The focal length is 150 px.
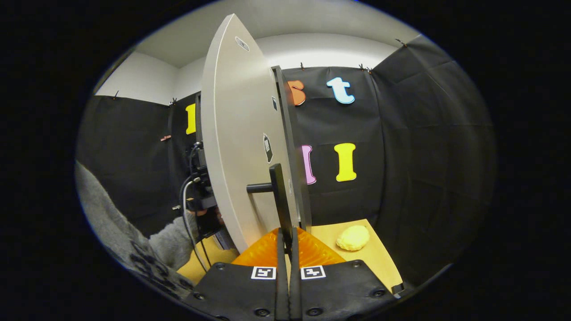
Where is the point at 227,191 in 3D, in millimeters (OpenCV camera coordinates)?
(-42, 22, 95)

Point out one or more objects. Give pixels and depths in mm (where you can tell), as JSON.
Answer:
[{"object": "grey sleeve", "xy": [134, 241]}, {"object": "bench", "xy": [379, 259]}, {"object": "cabinet door", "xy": [238, 151], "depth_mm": 118}]

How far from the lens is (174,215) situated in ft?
2.86

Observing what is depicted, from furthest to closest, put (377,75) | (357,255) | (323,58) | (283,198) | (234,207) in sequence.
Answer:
(323,58) > (377,75) > (357,255) > (283,198) > (234,207)

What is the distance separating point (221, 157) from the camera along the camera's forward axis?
9.2 cm

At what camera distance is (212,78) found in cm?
8.2

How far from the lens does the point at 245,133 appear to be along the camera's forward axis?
0.446 feet

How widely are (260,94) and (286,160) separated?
0.652ft

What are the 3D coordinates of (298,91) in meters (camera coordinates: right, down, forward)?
(0.085, -0.580, 0.882)

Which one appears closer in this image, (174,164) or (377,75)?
(377,75)

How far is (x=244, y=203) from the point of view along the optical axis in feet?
0.38

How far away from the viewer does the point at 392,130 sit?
749 mm

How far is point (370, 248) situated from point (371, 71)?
139.7 centimetres

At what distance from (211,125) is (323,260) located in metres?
0.13

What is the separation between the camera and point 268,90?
264mm

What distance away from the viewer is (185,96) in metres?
1.01

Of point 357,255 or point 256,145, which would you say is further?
point 357,255

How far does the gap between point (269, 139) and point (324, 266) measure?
0.20 meters
